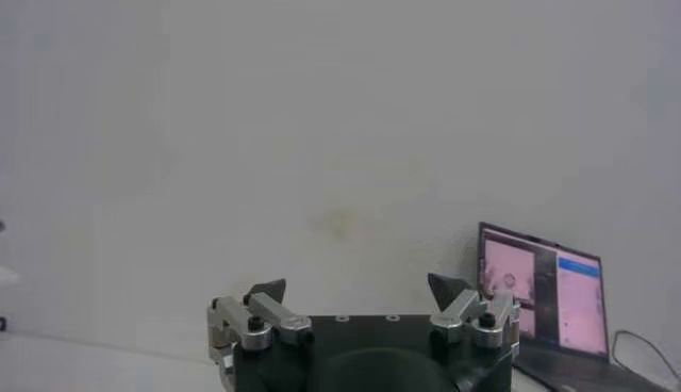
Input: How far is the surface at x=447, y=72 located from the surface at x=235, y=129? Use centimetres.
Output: About 49.4 cm.
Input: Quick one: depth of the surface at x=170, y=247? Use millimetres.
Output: It's about 665 mm away.
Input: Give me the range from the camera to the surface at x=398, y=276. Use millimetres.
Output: It's about 777 mm away.
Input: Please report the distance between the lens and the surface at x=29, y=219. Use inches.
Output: I'd estimate 24.5 in.
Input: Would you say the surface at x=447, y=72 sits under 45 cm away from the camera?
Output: no
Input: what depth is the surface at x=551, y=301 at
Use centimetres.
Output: 78.1 cm or so.
